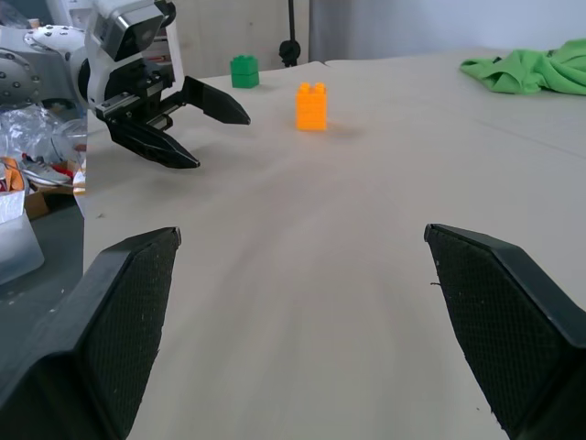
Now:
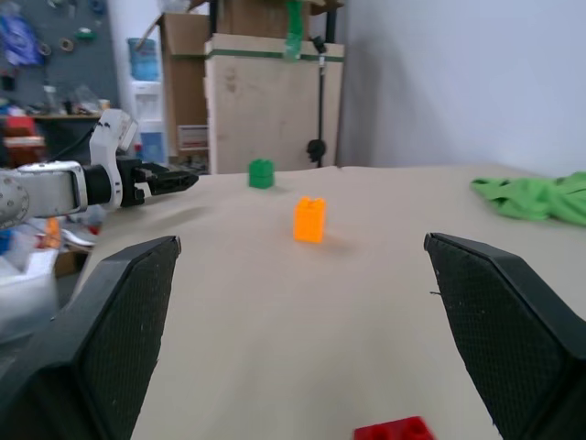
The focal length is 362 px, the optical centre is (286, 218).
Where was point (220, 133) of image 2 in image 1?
[183, 40]
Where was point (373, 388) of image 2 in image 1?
[414, 241]
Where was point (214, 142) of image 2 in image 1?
[177, 52]
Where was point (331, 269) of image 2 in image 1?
[344, 151]
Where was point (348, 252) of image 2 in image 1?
[355, 135]
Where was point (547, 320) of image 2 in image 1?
on the gripper
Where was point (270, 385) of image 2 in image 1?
[316, 251]
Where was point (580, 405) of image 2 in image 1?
on the gripper
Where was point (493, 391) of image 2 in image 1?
on the gripper
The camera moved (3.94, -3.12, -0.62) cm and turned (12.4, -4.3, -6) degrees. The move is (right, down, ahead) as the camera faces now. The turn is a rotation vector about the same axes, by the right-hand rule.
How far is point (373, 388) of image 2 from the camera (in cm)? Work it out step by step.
In image 1: (414, 241)
Lens distortion: small
With the camera's turn undone = (414, 241) rotated by (-12.4, 4.3, 6) degrees = (444, 340)
Disparity in x = 444 - 373 = 71 px
Pixels from centre = 444 - 286 = 158 px
Depth = (focal length * move right - pixels from centre * move ahead) / disparity = (362 * 3.94 - 158 * (-0.62)) / 71 = (1426.28 - (-97.96)) / 71 = 1524.24 / 71 = 21.5 cm
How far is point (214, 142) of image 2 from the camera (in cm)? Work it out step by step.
In image 1: (177, 52)
Lens distortion: small
With the camera's turn undone = (177, 52) rotated by (-12.4, 4.3, 6) degrees = (225, 133)
Disparity in x = 225 - 214 = 11 px
Pixels from centre = 225 - 286 = -61 px
Depth = (focal length * move right - pixels from centre * move ahead) / disparity = (362 * 3.94 - (-61) * (-0.62)) / 11 = (1426.28 - 37.82) / 11 = 1388.46 / 11 = 126.2 cm
